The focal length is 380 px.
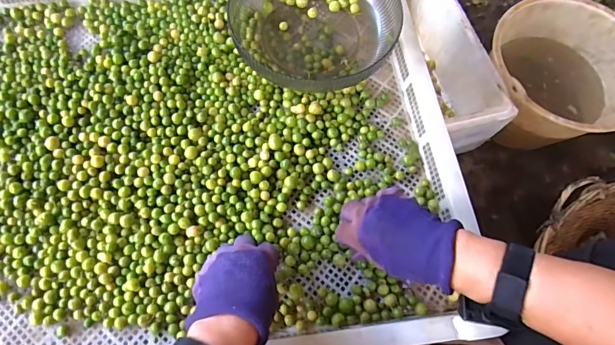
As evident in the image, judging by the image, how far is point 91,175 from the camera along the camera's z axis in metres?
0.485

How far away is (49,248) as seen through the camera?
45.7 centimetres

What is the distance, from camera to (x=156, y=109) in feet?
1.728

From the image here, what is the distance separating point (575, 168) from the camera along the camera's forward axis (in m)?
0.924

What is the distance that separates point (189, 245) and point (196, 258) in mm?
18

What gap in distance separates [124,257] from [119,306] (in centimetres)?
5.8

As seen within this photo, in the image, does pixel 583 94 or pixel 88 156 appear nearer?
pixel 88 156

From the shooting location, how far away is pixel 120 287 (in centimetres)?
44.6

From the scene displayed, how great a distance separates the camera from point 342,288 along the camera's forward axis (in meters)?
0.477

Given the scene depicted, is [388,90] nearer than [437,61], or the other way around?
[388,90]

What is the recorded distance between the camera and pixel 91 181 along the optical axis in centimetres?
48.2

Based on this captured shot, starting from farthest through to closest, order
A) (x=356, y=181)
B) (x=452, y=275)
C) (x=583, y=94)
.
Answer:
(x=583, y=94) > (x=356, y=181) > (x=452, y=275)

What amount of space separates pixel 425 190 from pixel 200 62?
0.370m

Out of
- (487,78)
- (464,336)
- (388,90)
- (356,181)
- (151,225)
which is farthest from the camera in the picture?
(487,78)

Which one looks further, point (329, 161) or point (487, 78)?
point (487, 78)

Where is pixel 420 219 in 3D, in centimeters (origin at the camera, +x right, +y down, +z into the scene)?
(11.2, 4.8, 39.7)

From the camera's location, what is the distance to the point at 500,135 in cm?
88.7

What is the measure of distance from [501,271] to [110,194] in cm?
44.5

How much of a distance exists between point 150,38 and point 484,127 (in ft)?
2.038

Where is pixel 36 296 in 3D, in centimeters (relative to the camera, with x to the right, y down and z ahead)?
(-32.2, 14.7, 43.4)

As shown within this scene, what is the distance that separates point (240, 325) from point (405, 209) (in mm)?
200

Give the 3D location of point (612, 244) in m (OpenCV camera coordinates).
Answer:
(0.334, 0.078, 0.448)

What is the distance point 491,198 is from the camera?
876mm
